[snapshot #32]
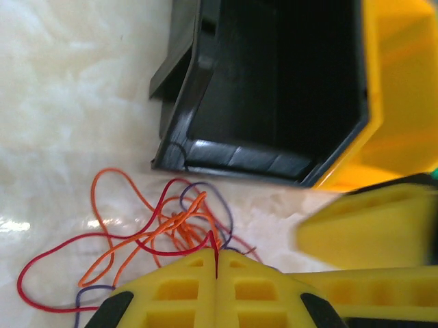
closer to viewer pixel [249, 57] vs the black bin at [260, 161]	black bin at [260, 161]
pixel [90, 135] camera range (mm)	159
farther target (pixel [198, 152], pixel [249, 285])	pixel [198, 152]
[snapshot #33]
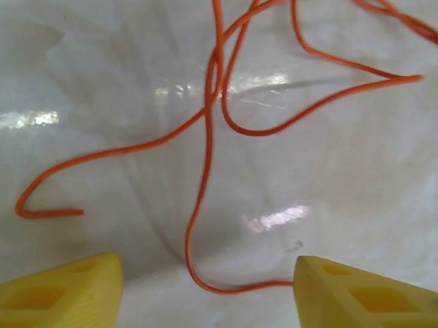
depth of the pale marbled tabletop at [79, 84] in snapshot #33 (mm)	83
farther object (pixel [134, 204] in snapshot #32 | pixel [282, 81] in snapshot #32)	pixel [282, 81] in snapshot #32
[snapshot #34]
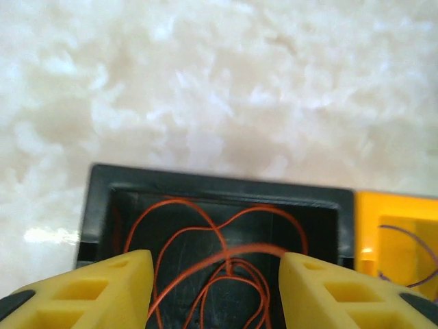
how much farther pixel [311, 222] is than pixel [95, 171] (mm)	31
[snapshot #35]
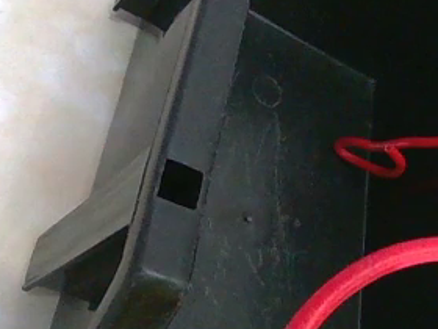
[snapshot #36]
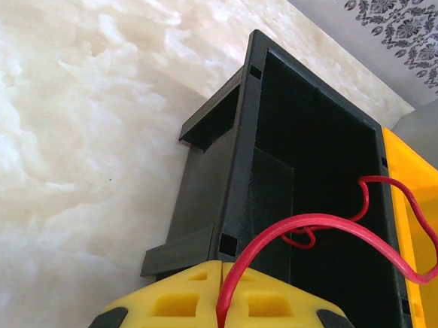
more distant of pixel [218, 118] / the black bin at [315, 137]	black bin at [315, 137]
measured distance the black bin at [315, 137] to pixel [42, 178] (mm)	179
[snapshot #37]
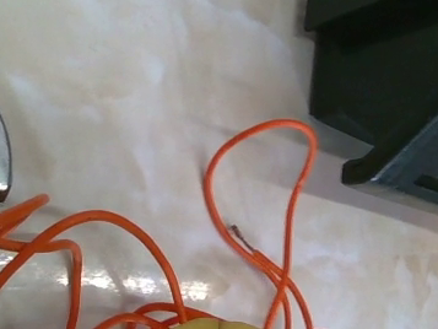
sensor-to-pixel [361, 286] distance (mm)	162
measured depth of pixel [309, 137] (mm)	152
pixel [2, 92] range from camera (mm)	97
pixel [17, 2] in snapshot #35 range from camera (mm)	182
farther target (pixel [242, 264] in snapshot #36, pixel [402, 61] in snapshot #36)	pixel [402, 61] in snapshot #36
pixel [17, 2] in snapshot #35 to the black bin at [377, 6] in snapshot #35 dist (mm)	118
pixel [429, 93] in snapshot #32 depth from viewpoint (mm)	239
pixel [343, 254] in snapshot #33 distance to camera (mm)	129
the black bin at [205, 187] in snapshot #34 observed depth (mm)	115
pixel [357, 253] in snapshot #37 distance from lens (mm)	163
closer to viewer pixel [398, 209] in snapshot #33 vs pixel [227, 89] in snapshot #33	pixel [227, 89] in snapshot #33
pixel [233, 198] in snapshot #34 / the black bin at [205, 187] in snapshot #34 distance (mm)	13
